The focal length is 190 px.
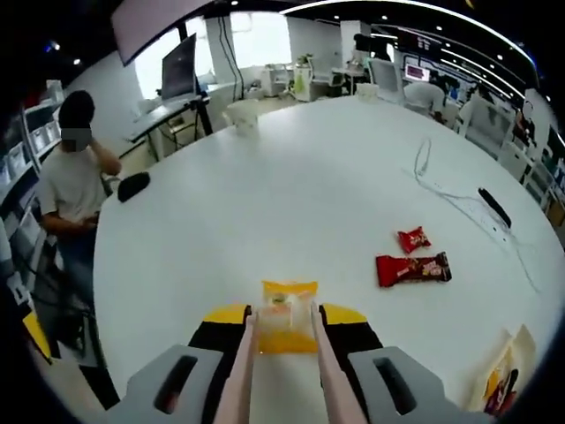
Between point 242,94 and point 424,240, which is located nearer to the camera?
point 424,240

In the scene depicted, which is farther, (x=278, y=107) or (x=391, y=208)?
(x=278, y=107)

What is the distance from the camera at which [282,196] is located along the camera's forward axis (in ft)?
0.87

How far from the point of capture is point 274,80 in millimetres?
3469

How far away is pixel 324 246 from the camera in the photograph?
8.03 inches

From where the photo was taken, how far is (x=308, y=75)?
8.947 ft

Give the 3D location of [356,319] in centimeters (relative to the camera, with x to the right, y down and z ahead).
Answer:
(3.8, 5.4, 8.5)

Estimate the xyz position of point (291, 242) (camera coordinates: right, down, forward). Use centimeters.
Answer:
(0.7, 2.7, 21.1)

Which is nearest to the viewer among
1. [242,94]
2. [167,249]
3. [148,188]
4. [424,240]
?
[424,240]

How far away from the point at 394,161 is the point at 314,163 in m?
0.17

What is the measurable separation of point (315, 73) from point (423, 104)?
91.97 inches

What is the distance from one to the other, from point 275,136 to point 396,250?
35.2 cm

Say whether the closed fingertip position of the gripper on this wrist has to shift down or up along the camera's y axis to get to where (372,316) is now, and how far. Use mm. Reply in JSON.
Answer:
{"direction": "down", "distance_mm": 37}

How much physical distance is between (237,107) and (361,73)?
3619 mm

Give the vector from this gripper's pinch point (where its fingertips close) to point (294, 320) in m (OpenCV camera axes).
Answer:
(-0.004, 0.023, 0.002)

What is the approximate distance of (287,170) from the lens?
306 mm

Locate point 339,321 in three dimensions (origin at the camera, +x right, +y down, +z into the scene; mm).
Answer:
(28, 54, 86)

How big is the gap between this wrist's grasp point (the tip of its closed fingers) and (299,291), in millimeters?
29

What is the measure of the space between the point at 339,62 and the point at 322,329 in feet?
21.99

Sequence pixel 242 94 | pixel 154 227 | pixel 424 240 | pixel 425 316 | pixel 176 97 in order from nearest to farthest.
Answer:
pixel 425 316 → pixel 424 240 → pixel 154 227 → pixel 176 97 → pixel 242 94

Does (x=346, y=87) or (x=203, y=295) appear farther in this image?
(x=346, y=87)

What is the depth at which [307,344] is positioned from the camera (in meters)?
0.13

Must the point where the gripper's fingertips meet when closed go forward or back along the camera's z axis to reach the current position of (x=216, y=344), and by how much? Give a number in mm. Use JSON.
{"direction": "back", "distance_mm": 68}

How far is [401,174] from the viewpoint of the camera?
0.28 metres

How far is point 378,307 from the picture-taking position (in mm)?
151

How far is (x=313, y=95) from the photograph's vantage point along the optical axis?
10.004 feet

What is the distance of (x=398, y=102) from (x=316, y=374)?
1.82 metres
